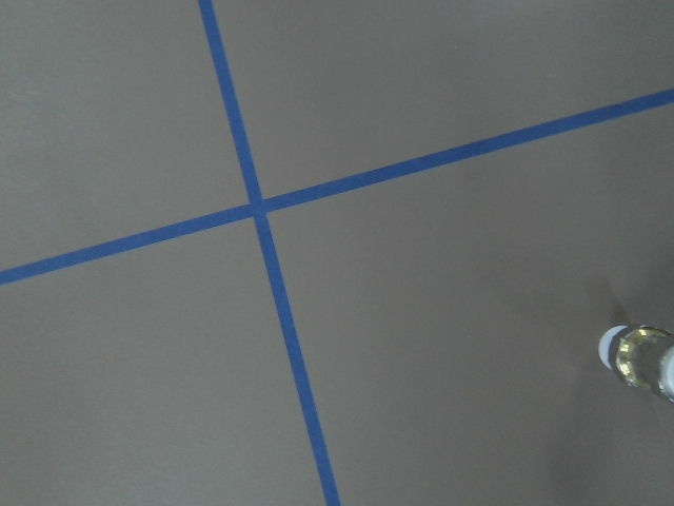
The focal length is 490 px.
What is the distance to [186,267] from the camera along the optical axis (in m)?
0.351

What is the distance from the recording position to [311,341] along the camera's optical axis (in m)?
0.351

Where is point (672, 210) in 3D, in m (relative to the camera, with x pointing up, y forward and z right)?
(0.032, 0.350, 0.241)

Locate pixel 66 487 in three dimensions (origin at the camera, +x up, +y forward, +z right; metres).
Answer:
(-0.168, 0.351, -0.195)

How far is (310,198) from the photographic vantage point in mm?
351

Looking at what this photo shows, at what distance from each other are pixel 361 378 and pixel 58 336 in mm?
220

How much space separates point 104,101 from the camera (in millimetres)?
351

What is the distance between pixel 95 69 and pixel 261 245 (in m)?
0.174

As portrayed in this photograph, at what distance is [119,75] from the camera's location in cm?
35.1

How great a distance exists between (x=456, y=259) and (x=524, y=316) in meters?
0.064

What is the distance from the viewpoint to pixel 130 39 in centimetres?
35.1

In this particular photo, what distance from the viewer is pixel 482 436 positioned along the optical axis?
351 millimetres

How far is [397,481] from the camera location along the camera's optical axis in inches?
13.81

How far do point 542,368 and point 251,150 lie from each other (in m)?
0.261
